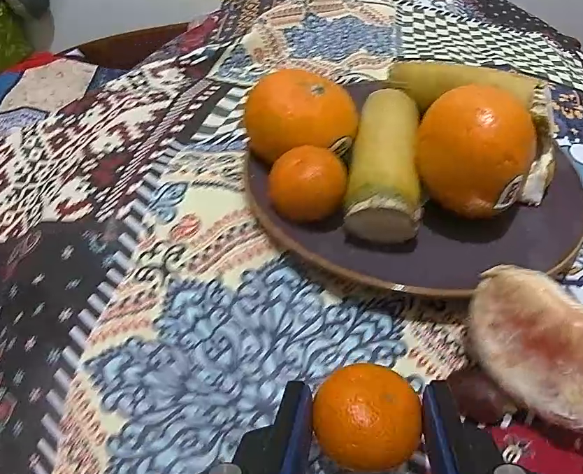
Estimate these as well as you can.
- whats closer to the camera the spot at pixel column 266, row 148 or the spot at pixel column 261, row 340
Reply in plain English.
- Of the spot at pixel column 266, row 148 and the spot at pixel column 261, row 340, the camera is closer to the spot at pixel column 261, row 340.
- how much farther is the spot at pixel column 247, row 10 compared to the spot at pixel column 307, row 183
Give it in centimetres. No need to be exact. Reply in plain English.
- Relative to the camera, the spot at pixel column 247, row 10 is deeper than the spot at pixel column 307, row 183 by 34 cm.
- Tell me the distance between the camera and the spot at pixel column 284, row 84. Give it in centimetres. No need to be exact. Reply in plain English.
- Measured from the camera, the spot at pixel column 284, row 84 is 22 cm away.
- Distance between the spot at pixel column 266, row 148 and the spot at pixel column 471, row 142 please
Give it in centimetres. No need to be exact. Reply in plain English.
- The distance separating the spot at pixel column 266, row 148 and the spot at pixel column 471, row 142 is roughly 10 cm.
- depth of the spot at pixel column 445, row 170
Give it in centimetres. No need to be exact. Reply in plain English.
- The camera's distance to the spot at pixel column 445, row 170 comes out to 18 cm.
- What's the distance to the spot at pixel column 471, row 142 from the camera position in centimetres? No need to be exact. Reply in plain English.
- Seen from the camera, the spot at pixel column 471, row 142 lies at a depth of 17 cm.
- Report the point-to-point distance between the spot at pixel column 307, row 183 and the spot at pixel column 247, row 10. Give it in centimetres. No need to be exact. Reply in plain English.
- The vector from the spot at pixel column 307, row 183 to the spot at pixel column 247, row 10 has a length of 45 cm.
